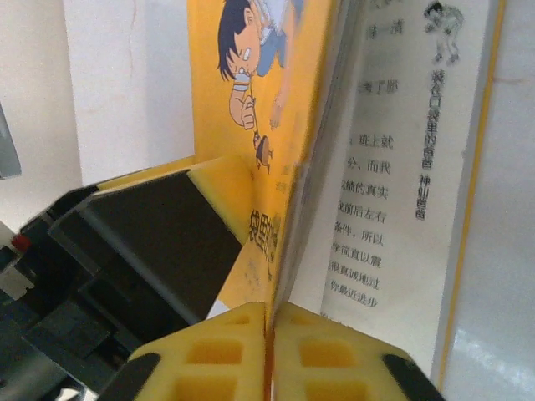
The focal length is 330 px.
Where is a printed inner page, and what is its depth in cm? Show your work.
Position in the image: (415, 113)
Edges: (345, 169), (459, 188)
Apparent span = sqrt((459 - 345)**2 + (188 - 169)**2) = 116 px
Actual span ~ 4.1 cm
Depth = focal length * actual span / apparent span = 330 * 4.1 / 116 = 11.7 cm
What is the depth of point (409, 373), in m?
0.06
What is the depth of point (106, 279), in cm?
10.7
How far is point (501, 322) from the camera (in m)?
0.10
